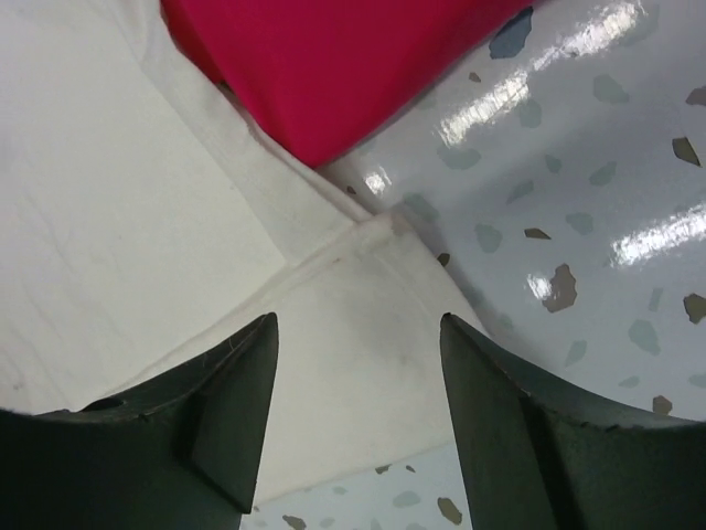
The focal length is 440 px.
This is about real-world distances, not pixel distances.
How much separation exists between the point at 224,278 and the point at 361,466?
0.472ft

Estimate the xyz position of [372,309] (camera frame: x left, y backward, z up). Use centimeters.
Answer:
(-0.5, -22.6, -2.0)

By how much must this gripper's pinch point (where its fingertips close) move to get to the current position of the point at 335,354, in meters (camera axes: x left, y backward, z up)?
(0.013, -0.097, -0.029)

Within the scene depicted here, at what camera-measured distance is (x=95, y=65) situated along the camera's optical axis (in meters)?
0.241

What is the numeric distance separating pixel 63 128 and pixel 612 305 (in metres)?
0.322

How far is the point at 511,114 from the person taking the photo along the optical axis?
169 mm

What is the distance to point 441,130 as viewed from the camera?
7.14 inches

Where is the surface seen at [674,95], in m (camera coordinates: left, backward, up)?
(-0.107, -0.147, 0.060)

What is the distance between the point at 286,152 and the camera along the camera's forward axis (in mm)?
191

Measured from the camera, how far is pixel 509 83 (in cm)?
16.5

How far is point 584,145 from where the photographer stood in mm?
163

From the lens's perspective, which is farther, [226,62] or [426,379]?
[426,379]

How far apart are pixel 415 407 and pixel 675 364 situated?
123mm

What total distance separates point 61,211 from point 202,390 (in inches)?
11.31

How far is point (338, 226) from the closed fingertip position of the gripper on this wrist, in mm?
79

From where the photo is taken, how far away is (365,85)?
0.164m

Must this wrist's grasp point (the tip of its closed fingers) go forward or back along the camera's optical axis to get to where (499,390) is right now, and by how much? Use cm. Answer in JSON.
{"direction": "back", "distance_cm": 6.4}

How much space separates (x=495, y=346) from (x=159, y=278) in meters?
0.239

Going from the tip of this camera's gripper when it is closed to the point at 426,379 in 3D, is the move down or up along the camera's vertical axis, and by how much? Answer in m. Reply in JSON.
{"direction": "down", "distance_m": 0.039}

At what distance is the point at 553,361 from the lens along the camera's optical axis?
198 mm

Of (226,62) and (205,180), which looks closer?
(226,62)

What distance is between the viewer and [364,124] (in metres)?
0.174

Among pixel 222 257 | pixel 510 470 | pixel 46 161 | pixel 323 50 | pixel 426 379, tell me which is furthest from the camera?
pixel 46 161

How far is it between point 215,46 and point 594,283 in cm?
18.5

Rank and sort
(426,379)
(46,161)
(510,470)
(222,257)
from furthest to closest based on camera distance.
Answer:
(46,161) > (222,257) > (426,379) > (510,470)

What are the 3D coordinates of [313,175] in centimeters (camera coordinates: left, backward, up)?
(2.2, -20.2, 4.5)

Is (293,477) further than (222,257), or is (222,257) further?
(293,477)
